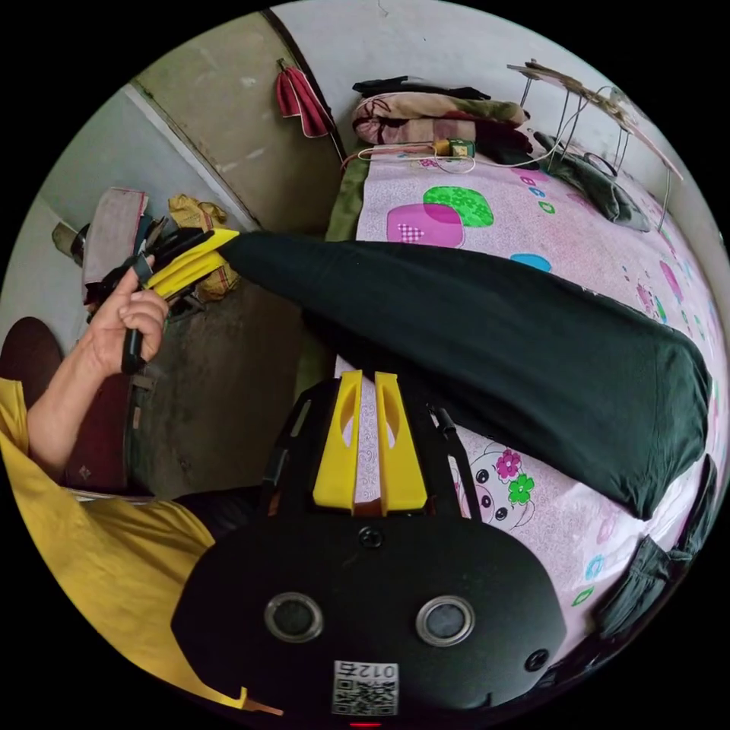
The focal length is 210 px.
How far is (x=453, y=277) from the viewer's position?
285 millimetres

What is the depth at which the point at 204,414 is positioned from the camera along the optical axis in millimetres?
1483

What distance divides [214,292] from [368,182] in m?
1.918

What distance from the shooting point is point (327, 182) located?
1.200 m

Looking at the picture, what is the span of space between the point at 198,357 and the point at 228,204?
1.418 metres

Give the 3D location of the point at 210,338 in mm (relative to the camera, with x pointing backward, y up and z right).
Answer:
(-1683, 328, -1476)

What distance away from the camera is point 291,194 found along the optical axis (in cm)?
128.3

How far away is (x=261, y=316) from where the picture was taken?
1562 mm

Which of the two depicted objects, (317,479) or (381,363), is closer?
(317,479)

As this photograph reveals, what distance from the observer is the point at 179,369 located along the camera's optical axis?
1.722 meters

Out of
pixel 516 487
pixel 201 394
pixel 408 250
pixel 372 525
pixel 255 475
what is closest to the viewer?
pixel 372 525

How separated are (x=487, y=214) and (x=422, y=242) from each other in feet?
0.590

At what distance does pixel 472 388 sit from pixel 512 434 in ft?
0.261

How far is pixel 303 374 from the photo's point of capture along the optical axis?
0.326 meters

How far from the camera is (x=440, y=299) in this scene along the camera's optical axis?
26.7cm

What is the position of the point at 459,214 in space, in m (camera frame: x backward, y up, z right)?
(-0.340, 0.321, 0.188)

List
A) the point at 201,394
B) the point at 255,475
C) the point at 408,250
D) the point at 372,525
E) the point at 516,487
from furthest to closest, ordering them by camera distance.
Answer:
the point at 201,394, the point at 255,475, the point at 408,250, the point at 516,487, the point at 372,525

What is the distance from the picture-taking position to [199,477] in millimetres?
1352

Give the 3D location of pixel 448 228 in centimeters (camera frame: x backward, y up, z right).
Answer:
(-33.4, 27.4, 15.4)

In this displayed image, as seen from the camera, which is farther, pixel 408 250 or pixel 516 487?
pixel 408 250

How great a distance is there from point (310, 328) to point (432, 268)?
21.3 cm

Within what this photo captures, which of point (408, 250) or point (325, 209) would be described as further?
point (325, 209)

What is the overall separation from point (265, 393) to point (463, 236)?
1.422 metres
